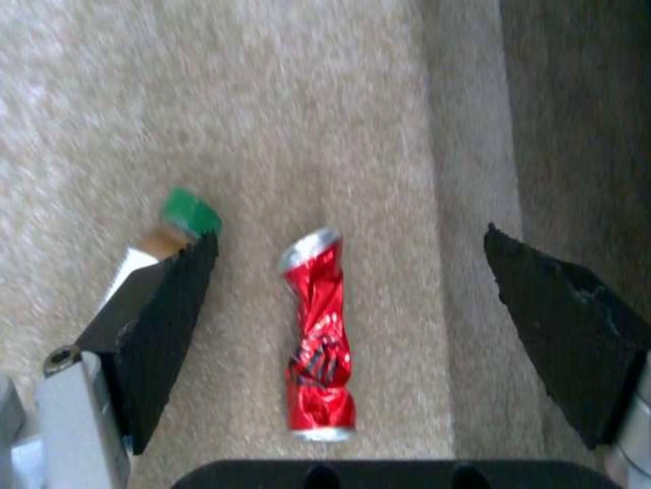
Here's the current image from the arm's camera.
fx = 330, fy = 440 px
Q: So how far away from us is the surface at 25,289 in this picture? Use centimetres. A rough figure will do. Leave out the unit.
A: 25
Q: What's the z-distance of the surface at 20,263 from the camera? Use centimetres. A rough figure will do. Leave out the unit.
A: 25
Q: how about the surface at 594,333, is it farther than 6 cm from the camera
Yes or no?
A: yes
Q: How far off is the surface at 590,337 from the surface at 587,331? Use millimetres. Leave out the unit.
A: 1
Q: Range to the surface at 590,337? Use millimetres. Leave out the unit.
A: 78
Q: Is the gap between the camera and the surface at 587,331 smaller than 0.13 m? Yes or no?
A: yes
